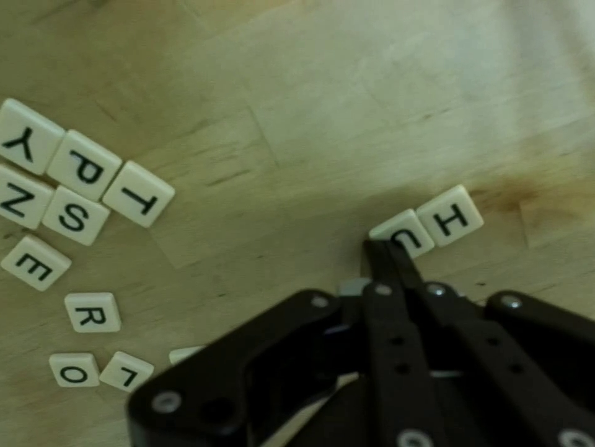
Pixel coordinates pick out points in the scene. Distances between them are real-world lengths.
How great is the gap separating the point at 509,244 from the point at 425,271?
0.033 meters

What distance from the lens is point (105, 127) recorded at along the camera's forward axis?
0.485 feet

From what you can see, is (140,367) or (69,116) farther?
(140,367)

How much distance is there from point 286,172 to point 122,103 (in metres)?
0.057

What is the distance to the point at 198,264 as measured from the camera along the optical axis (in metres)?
0.177

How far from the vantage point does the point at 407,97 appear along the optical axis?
0.144 metres

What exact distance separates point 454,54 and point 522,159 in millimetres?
46

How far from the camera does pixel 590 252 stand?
0.581 feet

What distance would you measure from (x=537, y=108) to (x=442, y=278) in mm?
72

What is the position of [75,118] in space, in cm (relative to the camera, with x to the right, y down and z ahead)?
(-7.1, -3.3, 14.6)

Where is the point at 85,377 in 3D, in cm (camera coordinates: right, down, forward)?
(-9.5, 6.9, 20.4)

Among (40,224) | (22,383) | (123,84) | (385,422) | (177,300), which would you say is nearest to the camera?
(385,422)

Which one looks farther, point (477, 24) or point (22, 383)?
point (22, 383)

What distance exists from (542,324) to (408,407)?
0.176 feet

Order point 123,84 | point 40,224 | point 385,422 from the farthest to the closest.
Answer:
point 40,224
point 123,84
point 385,422

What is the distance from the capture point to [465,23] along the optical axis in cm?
13.3

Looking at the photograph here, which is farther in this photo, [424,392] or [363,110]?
[363,110]

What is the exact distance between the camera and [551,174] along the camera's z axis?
15.9cm

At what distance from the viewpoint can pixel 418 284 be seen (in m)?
0.132

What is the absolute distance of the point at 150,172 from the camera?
155 mm

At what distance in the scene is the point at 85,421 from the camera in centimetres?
22.8

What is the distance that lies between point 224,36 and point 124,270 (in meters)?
0.098

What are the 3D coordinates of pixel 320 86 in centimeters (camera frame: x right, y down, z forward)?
(0.7, -4.3, 14.2)
